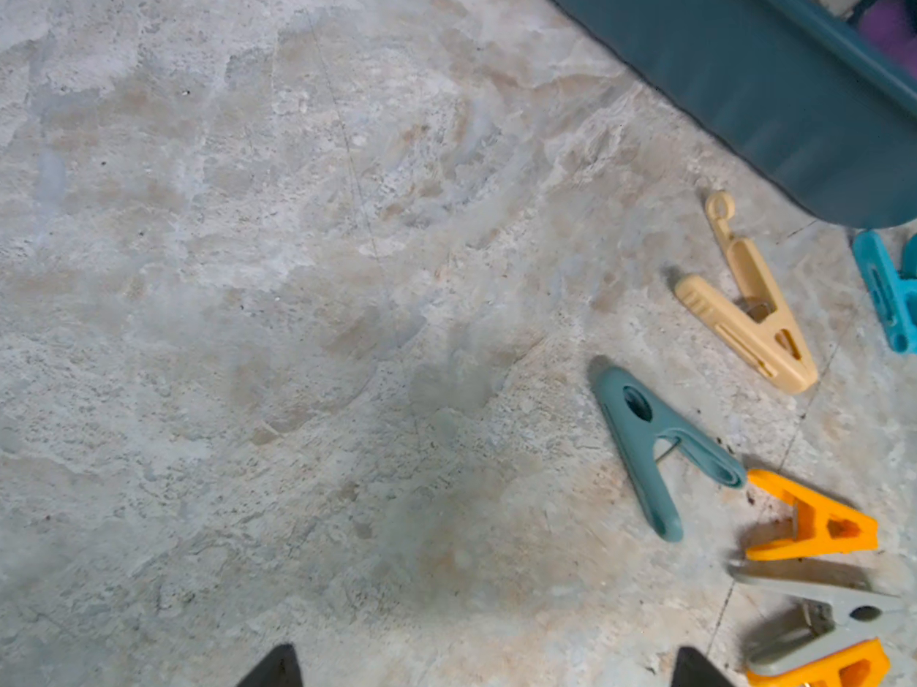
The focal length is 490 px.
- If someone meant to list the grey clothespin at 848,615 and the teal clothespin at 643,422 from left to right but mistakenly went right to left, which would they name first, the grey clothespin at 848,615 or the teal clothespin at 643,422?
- The grey clothespin.
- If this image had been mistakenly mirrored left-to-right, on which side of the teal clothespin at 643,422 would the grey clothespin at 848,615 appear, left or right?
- Left.
